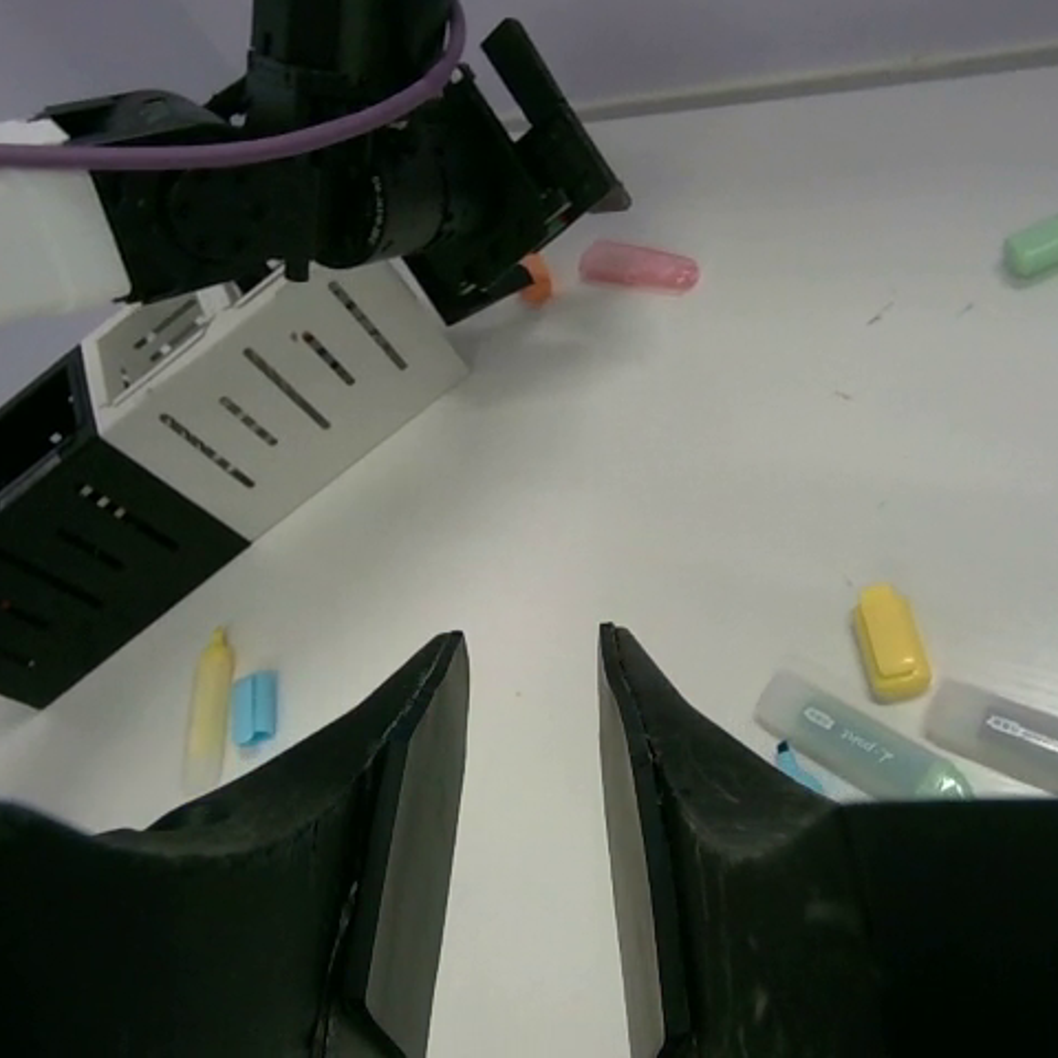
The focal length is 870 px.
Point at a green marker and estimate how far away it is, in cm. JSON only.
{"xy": [882, 761], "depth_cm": 33.8}
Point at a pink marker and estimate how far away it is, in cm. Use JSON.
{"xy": [609, 263], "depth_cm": 55.9}
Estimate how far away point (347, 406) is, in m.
0.546
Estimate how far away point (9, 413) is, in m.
0.543
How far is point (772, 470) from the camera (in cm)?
43.9
